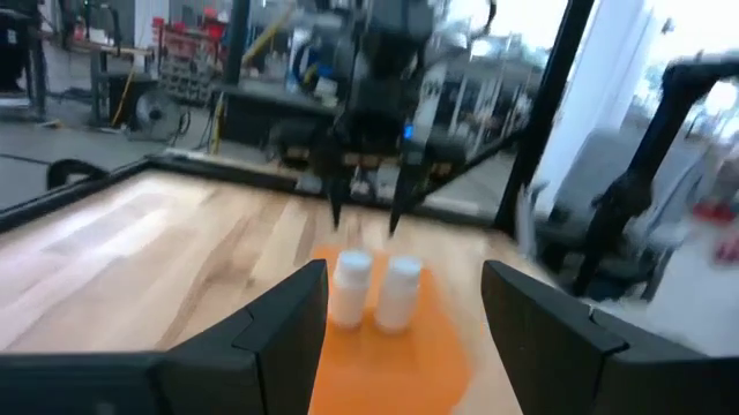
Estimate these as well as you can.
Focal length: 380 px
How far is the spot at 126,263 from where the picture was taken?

~411 millimetres

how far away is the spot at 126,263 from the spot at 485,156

~648 millimetres

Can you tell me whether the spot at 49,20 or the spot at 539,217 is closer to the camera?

the spot at 539,217

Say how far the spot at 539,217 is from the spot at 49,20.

~4513 millimetres

